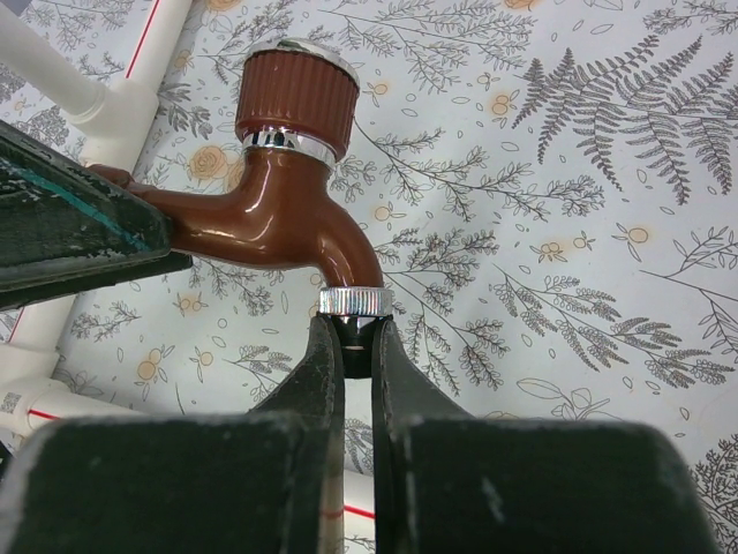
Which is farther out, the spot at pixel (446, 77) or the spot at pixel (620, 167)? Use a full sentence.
As for the spot at pixel (446, 77) and the spot at pixel (620, 167), the farther away is the spot at pixel (446, 77).
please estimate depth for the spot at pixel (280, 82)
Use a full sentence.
Seen from the camera, the spot at pixel (280, 82) lies at a depth of 0.130 metres.
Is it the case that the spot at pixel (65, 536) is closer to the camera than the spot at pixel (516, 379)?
yes
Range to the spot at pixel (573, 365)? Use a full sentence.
The camera depth at the spot at pixel (573, 365) is 0.214 metres.
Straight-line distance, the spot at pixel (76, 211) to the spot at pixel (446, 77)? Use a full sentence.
The distance separating the spot at pixel (76, 211) and the spot at pixel (446, 77) is roughly 0.235 metres.
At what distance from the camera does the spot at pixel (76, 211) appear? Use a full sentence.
The range from the camera to the spot at pixel (76, 211) is 0.116 metres.
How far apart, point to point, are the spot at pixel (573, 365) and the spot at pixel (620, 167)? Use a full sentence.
The spot at pixel (573, 365) and the spot at pixel (620, 167) are 0.108 metres apart.
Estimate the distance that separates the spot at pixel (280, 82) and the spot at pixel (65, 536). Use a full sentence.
From the spot at pixel (280, 82) to the spot at pixel (65, 536) it is 0.125 metres.
